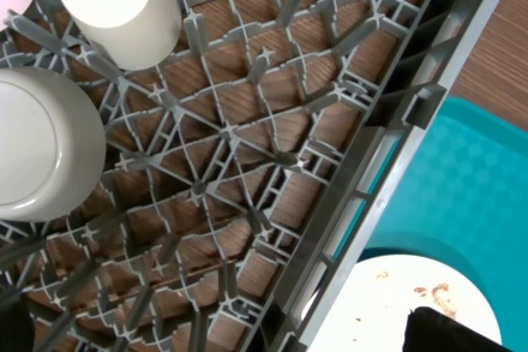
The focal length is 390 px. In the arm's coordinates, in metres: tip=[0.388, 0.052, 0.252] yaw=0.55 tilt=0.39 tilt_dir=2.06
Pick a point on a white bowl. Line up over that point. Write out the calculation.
White bowl: at (16, 131)
Going straight down, the gripper lands at: (212, 203)
Offset right in the image ≈ -0.128 m
Offset up in the image ≈ 0.055 m
Image right, in the arm's axes = (cos(yaw), sin(yaw)) = (cos(0.55), sin(0.55)) = (0.853, 0.523)
Image up, in the arm's axes = (-sin(yaw), cos(yaw)) = (-0.523, 0.853)
Move = offset right × image right + offset up × image up = -0.128 × (0.853, 0.523) + 0.055 × (-0.523, 0.853) = (-0.138, -0.020) m
New position = tip + move = (0.388, 0.052) + (-0.138, -0.020) = (0.250, 0.032) m
Length of the move = √((-0.138)² + (-0.020)²) = 0.139 m
Already lined up (within 0.02 m)? 0.139 ≥ 0.02, so no
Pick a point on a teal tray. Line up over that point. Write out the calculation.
Teal tray: at (496, 209)
Going straight down, the gripper lands at: (212, 203)
Offset right in the image ≈ 0.257 m
Offset up in the image ≈ -0.004 m
Image right, in the arm's axes = (cos(yaw), sin(yaw)) = (cos(0.55), sin(0.55)) = (0.853, 0.523)
Image up, in the arm's axes = (-sin(yaw), cos(yaw)) = (-0.523, 0.853)
Move = offset right × image right + offset up × image up = 0.257 × (0.853, 0.523) + (-0.004) × (-0.523, 0.853) = (0.221, 0.131) m
New position = tip + move = (0.388, 0.052) + (0.221, 0.131) = (0.609, 0.183) m
Length of the move = √(0.221² + 0.131²) = 0.257 m
Already lined up (within 0.02 m)? 0.257 ≥ 0.02, so no
